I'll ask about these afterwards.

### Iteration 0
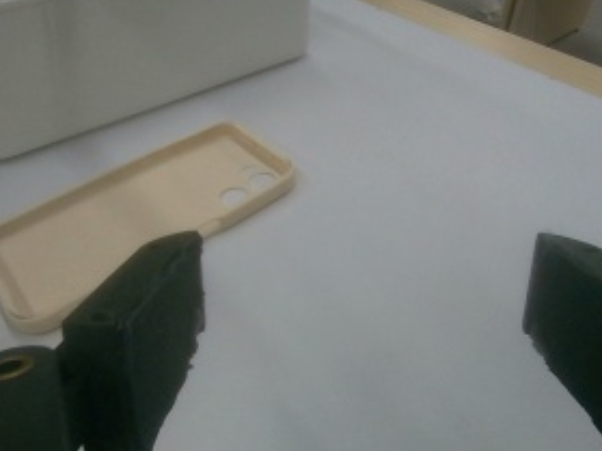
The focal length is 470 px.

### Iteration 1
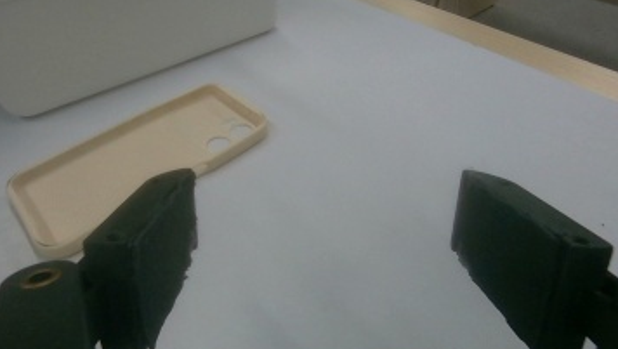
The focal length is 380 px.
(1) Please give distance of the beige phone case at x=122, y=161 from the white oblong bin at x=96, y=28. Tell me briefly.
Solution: Somewhere around 11.1 centimeters.
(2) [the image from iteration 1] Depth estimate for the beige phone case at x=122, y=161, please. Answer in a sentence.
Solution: That's 26.0 centimeters.
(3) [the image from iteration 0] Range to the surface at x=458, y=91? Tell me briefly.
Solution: 36.2 centimeters from the camera.
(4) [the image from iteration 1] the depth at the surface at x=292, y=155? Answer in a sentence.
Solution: It's about 27.0 centimeters away.
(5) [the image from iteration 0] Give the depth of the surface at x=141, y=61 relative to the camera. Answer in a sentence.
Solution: I'd say 32.4 centimeters.
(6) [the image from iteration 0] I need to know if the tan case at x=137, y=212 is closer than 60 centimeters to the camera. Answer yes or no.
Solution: yes
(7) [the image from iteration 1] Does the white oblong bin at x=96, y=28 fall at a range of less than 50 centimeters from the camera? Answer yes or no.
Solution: yes
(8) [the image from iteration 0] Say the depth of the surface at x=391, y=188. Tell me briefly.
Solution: 28.5 centimeters.
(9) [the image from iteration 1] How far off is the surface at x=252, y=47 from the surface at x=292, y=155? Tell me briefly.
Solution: Straight line: 16.1 centimeters.
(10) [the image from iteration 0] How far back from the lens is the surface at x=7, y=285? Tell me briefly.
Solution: About 24.2 centimeters.
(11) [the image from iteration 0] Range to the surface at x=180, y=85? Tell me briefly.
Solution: 35.0 centimeters.
